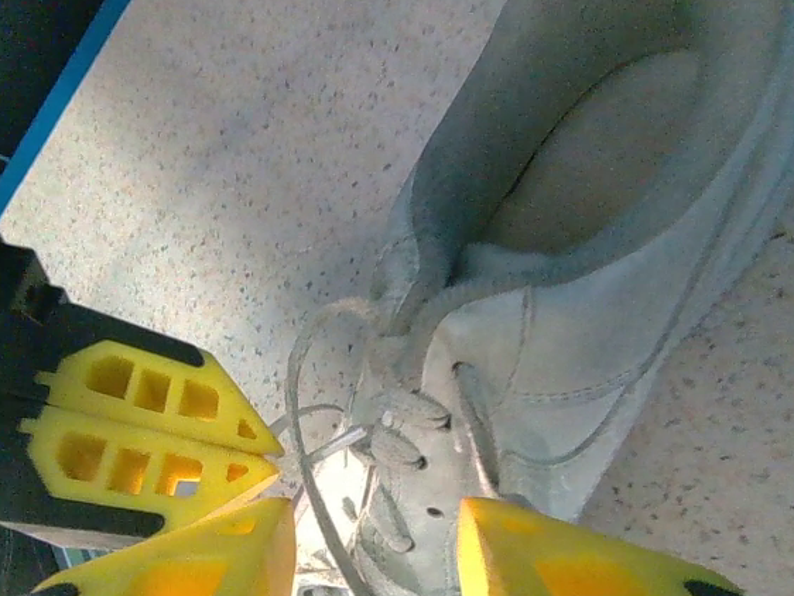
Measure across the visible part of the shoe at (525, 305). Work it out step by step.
Real size ≈ 7.2 cm
Opposite edges: (389, 223), (651, 382)
Apparent size = √((651 − 389)² + (382 − 223)²) = 306 px
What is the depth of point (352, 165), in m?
0.274
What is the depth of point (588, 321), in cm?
10.8
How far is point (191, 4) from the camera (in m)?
0.378
